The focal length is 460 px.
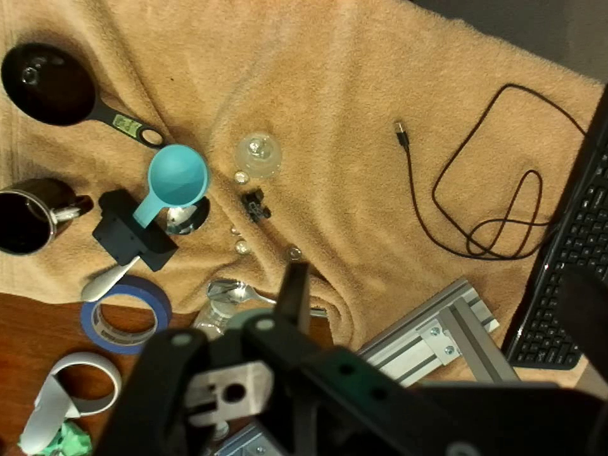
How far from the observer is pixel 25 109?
52.5 cm

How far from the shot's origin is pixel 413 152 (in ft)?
1.933

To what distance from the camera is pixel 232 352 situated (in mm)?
113

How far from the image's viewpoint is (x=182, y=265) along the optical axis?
62.7 centimetres

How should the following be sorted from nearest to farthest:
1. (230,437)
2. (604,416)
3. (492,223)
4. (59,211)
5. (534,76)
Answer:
1. (604,416)
2. (59,211)
3. (534,76)
4. (492,223)
5. (230,437)

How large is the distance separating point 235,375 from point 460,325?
54.1cm

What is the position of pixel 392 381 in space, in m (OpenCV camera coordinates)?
(0.017, 0.029, 0.087)

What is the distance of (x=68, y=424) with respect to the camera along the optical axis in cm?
69.1

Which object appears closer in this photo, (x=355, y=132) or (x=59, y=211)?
(x=59, y=211)

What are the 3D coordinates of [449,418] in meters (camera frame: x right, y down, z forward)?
(0.024, 0.031, 0.074)

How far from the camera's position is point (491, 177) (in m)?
0.602

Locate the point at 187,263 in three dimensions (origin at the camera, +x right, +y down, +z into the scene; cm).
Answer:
(-15.2, 4.7, 62.6)

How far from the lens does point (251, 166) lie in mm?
586

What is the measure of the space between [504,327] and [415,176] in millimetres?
280

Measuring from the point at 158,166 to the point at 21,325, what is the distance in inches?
12.20

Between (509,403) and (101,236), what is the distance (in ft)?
1.795

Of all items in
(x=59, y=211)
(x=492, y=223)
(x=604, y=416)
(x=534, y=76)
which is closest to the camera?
(x=604, y=416)

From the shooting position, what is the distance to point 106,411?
707mm

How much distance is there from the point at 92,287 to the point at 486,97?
0.550 metres

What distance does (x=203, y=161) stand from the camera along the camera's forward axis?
1.750ft

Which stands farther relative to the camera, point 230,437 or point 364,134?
point 230,437

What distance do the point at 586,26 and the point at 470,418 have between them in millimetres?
1447

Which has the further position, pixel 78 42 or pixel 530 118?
pixel 530 118
